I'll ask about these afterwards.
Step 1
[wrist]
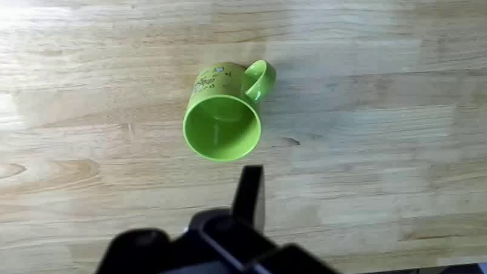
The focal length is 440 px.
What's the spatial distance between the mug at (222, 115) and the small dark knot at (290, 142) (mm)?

104mm

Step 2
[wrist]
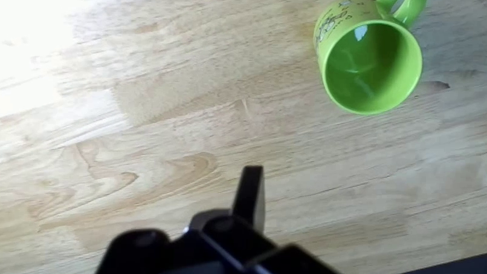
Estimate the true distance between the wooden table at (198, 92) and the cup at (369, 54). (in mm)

186mm

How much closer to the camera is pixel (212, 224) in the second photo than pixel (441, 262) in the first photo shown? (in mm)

625mm

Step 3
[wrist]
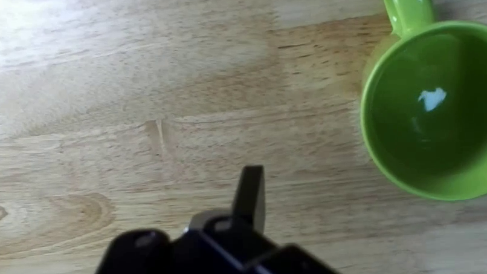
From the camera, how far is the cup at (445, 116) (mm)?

278mm

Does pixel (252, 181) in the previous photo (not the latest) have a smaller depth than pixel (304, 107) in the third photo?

yes

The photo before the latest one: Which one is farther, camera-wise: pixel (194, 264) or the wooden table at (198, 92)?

the wooden table at (198, 92)

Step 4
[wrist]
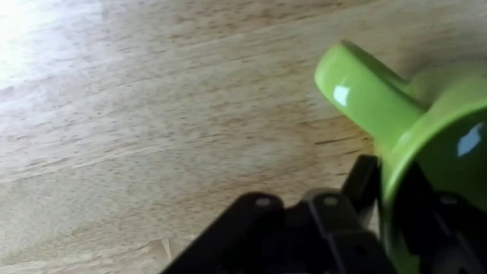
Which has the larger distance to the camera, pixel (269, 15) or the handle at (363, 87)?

pixel (269, 15)

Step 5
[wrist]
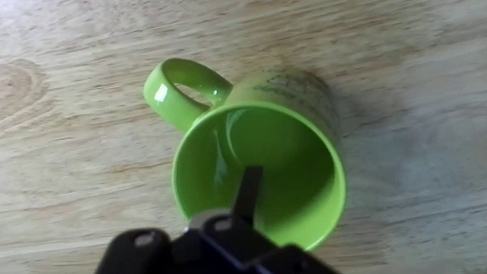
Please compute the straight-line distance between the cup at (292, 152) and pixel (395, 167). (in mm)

73mm

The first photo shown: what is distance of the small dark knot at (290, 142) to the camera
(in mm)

615mm

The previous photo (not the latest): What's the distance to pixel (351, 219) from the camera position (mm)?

115mm

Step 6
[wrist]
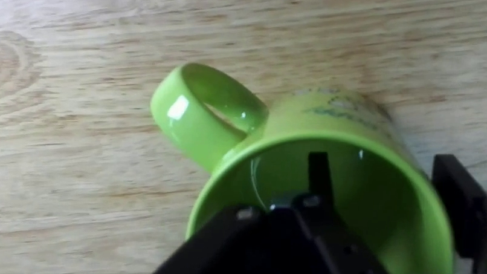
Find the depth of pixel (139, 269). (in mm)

266mm

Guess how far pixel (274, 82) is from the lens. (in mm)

222mm

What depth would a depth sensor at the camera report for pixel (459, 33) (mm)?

199mm

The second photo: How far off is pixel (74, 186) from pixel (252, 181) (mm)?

456mm

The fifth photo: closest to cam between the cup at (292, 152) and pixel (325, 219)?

pixel (325, 219)

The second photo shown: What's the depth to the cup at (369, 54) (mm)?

446mm

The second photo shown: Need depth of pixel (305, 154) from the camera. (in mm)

519mm

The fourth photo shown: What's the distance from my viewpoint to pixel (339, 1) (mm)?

205mm

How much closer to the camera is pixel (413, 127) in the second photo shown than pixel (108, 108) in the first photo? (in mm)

99mm

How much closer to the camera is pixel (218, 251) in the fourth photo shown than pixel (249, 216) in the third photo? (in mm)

21mm

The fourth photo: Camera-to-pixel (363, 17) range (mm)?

204mm

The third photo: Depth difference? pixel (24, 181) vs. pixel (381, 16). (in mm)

103mm

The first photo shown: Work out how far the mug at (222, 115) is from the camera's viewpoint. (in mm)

584mm

